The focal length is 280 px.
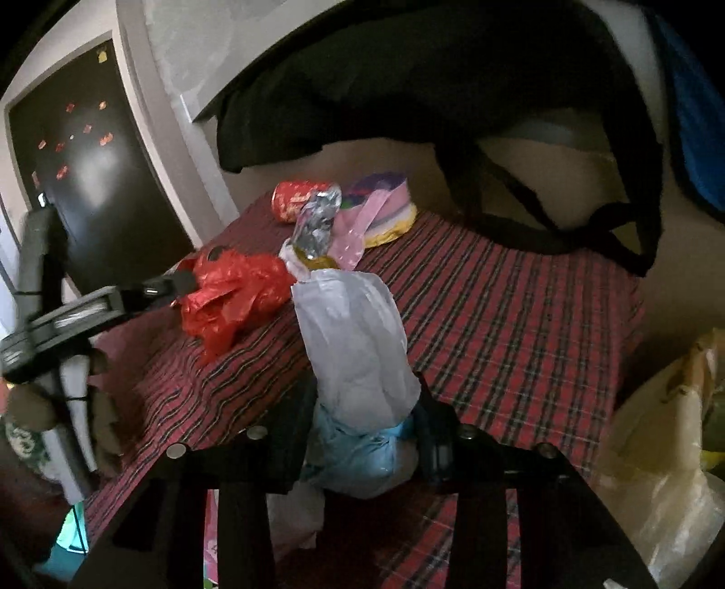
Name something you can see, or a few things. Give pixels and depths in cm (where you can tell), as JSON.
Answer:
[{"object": "red plaid cloth", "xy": [521, 317], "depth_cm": 17.3}, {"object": "white plastic bag", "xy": [358, 345], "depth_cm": 9.8}, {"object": "black strapped bag", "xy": [544, 218], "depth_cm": 21.6}, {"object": "yellowish translucent sack", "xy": [657, 453]}]

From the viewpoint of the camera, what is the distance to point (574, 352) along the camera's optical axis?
0.14 meters

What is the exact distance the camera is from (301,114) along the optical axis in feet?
1.06

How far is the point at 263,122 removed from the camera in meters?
0.37

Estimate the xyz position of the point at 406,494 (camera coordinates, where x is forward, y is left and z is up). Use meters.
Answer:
(0.115, -0.022, -0.093)

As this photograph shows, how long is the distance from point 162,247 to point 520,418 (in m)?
2.38

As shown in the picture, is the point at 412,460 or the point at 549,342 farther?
the point at 549,342

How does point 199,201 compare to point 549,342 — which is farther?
point 199,201

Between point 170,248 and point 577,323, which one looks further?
point 170,248

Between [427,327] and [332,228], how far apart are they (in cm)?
12.2

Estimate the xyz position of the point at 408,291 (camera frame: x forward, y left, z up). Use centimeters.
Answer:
(22.4, -3.8, 1.3)

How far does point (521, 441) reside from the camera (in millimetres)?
116

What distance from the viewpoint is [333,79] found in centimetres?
23.8

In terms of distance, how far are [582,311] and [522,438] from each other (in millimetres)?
110

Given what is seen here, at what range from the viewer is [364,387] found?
0.10 meters

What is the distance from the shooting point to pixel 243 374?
200 mm

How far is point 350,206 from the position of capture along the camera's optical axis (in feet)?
0.87

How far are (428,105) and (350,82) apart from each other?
0.10m
